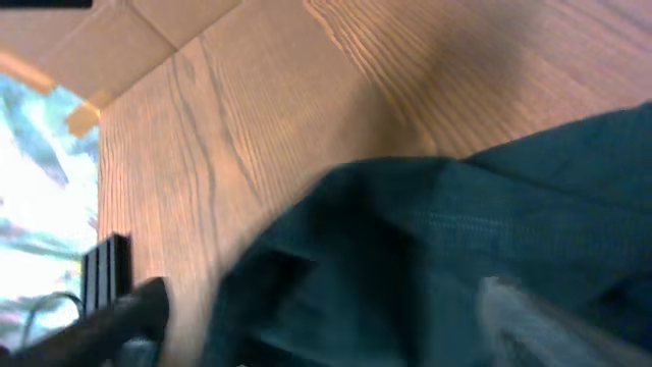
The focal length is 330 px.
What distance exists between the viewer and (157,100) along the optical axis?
58.5cm

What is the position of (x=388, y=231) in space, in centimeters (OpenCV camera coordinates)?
(5.6, 4.3, 28.5)

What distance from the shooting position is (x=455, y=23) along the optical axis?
14.76 inches

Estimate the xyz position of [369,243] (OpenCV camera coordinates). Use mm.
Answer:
(39, 51, 279)

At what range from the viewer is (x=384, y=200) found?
29.1 centimetres

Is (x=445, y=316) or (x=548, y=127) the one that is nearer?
(x=445, y=316)

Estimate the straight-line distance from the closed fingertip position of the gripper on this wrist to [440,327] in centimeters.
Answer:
18.7

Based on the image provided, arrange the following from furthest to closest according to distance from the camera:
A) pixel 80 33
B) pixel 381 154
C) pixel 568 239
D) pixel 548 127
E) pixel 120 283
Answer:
pixel 80 33 → pixel 120 283 → pixel 381 154 → pixel 548 127 → pixel 568 239

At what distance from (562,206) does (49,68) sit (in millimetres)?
788

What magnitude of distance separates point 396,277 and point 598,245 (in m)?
0.14

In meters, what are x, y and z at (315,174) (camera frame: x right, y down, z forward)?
(-0.009, -0.008, 0.367)

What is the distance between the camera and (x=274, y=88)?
46.1 cm

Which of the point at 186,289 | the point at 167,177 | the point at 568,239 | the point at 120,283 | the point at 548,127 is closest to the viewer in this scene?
the point at 568,239

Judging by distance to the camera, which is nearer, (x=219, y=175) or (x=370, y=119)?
(x=370, y=119)

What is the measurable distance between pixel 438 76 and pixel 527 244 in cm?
19.7

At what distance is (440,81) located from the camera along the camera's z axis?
0.35 m

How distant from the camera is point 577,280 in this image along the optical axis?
21.9cm

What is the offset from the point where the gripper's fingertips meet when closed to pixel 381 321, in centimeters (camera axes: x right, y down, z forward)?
(4.4, 7.0, 15.3)

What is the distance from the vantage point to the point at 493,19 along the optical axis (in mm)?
356

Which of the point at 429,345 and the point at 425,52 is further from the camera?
the point at 425,52

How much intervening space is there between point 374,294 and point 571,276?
0.14m

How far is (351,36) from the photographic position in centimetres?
44.0

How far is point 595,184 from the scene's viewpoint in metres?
0.24

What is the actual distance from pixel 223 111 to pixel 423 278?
36.7 centimetres

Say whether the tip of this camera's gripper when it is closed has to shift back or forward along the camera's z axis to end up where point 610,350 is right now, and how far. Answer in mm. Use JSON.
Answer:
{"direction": "back", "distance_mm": 35}

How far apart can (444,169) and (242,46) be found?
0.41 m

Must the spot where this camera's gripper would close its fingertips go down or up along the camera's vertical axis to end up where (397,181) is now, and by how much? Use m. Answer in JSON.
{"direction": "up", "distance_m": 0.035}
